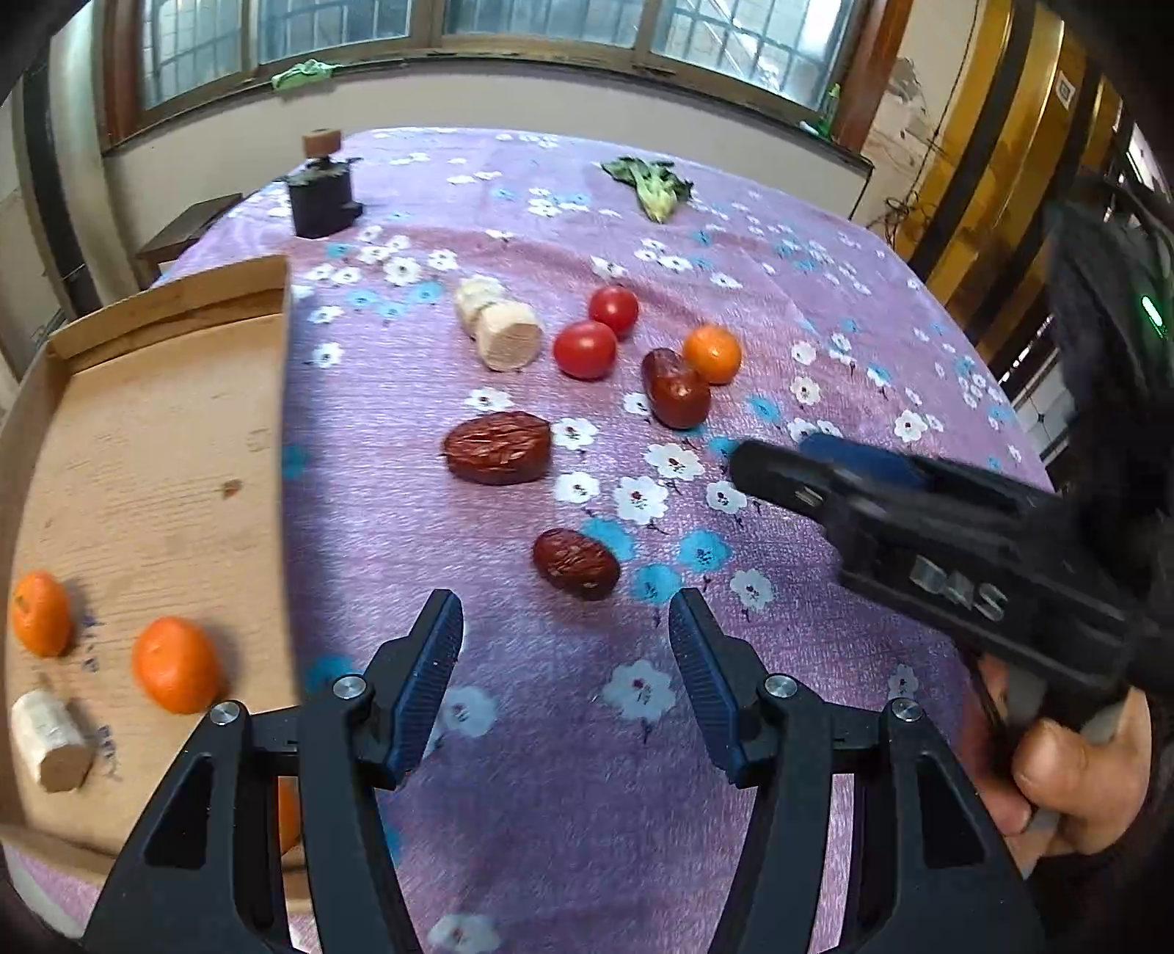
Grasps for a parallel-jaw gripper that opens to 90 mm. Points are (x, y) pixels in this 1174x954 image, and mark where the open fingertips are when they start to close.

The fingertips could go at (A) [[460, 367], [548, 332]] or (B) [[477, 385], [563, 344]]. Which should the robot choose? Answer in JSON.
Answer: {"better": "A", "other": "slips"}

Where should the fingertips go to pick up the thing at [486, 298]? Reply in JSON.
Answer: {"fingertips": [[420, 343], [561, 318]]}

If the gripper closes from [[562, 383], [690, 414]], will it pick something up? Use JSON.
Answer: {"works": false, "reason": "finger_hits_object"}

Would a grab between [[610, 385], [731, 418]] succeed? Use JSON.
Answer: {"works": true}

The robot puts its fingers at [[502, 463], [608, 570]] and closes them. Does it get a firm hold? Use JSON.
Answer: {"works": false, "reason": "finger_hits_object"}

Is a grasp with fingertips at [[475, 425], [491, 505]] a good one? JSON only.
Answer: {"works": true}

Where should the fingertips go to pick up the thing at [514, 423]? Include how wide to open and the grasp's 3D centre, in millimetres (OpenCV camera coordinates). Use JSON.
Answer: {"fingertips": [[404, 473], [583, 445]], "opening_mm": 76, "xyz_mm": [-28, -10, 184]}

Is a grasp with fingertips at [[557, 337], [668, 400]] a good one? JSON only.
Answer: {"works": false, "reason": "blocked"}

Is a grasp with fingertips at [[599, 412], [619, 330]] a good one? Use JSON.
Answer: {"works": true}

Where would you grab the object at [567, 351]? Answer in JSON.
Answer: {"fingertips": [[562, 321], [616, 409]]}

